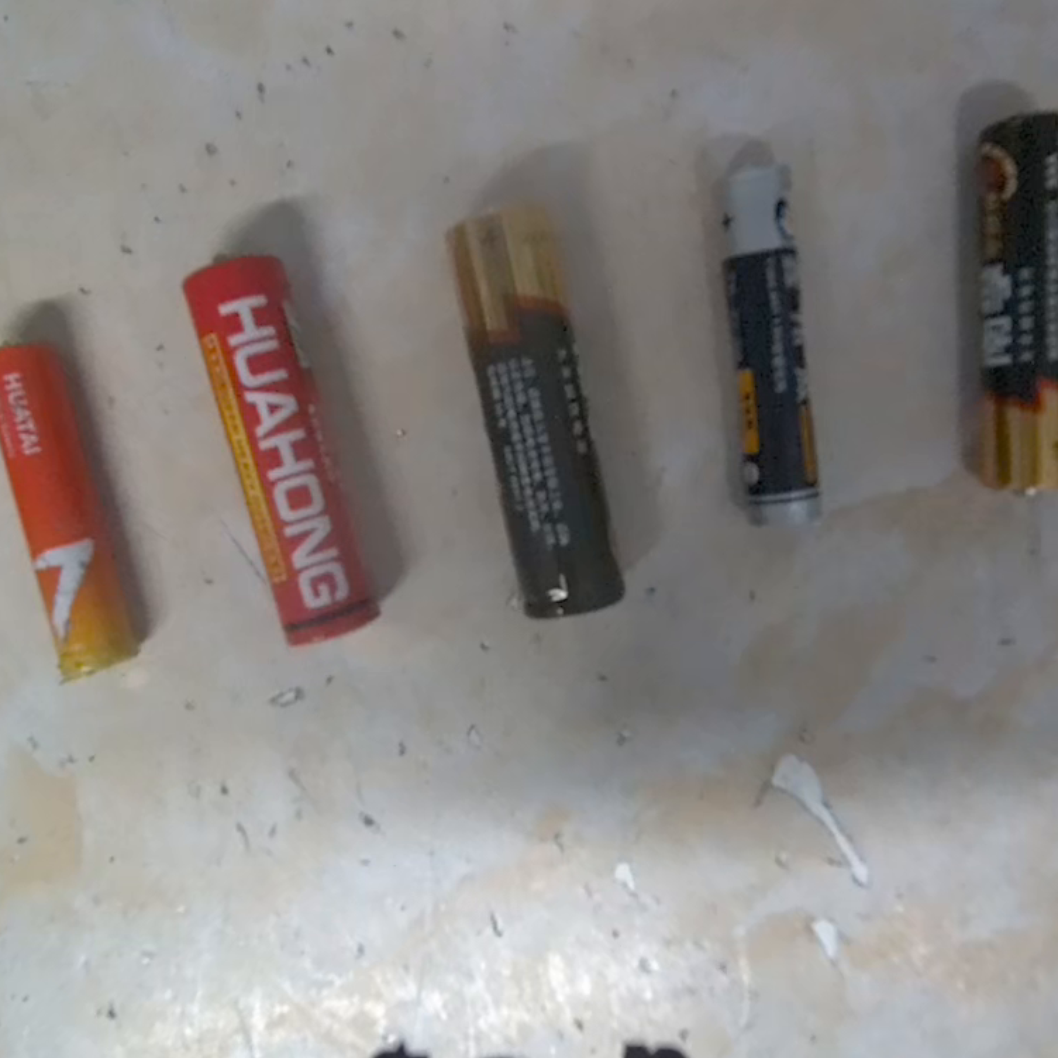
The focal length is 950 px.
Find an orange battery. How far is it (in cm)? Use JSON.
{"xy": [27, 388], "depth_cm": 12.7}
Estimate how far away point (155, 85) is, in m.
0.13
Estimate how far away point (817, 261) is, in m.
0.13
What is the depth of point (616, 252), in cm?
12.9
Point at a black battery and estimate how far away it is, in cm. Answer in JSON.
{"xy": [506, 247], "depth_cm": 11.8}
